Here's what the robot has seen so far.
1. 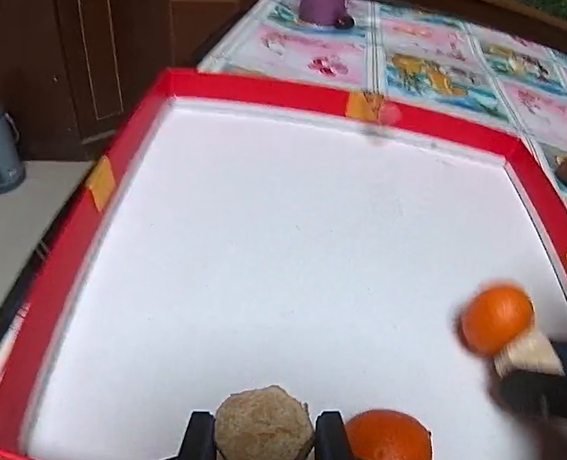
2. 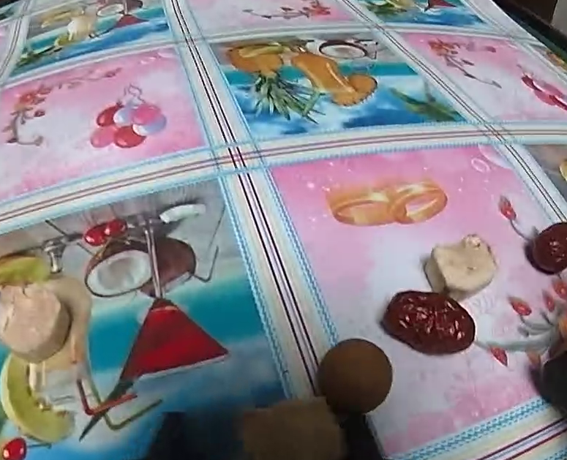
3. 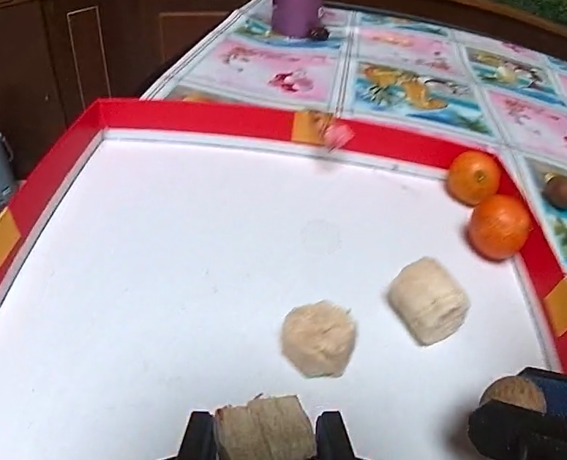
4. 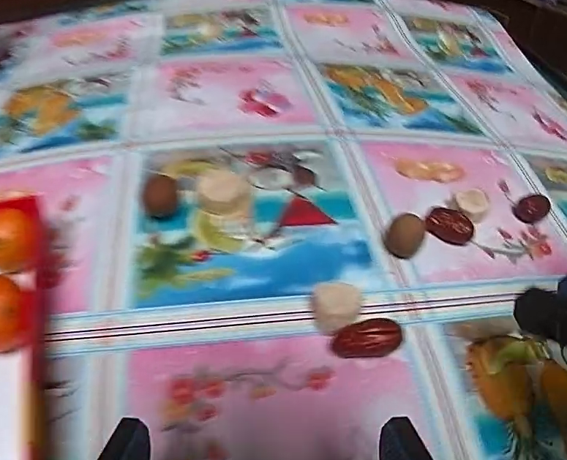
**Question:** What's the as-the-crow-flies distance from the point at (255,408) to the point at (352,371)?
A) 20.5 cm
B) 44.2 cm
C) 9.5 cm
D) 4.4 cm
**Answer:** D

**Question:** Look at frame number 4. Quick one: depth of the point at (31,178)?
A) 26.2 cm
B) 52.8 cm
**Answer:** A

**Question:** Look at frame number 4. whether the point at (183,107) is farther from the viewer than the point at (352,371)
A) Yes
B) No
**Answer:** A

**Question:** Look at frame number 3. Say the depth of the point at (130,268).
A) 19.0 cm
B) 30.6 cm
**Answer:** A

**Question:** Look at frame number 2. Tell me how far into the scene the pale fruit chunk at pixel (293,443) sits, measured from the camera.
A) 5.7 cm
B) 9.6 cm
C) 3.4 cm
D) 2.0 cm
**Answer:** B

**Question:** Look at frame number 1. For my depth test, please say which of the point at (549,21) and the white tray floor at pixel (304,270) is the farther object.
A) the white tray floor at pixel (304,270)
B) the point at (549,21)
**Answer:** B

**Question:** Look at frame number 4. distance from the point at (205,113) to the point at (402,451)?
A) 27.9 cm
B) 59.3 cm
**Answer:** A

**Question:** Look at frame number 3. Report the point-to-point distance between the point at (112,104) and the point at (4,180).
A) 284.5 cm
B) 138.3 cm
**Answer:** B

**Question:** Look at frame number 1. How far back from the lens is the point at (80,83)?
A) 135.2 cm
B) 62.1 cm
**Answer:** A

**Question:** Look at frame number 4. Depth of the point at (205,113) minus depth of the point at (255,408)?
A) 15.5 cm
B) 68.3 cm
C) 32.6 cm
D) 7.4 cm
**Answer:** A

